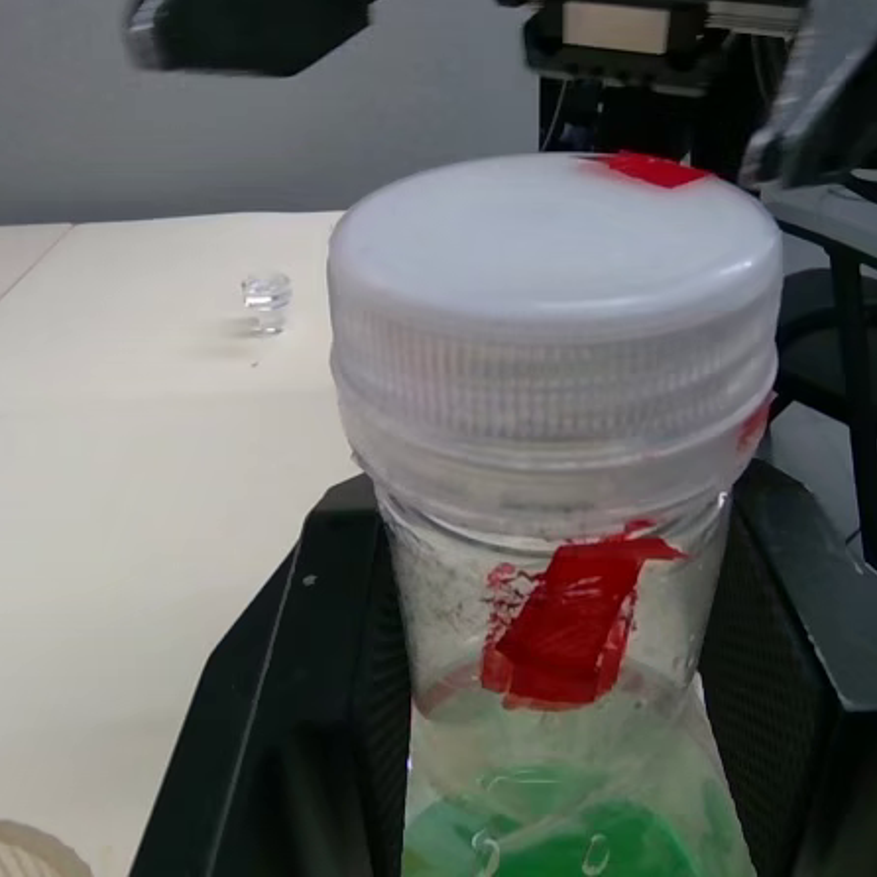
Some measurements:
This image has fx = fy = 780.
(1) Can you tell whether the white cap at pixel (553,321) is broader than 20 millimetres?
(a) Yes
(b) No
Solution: a
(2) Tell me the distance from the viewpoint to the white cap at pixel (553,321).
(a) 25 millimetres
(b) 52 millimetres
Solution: b
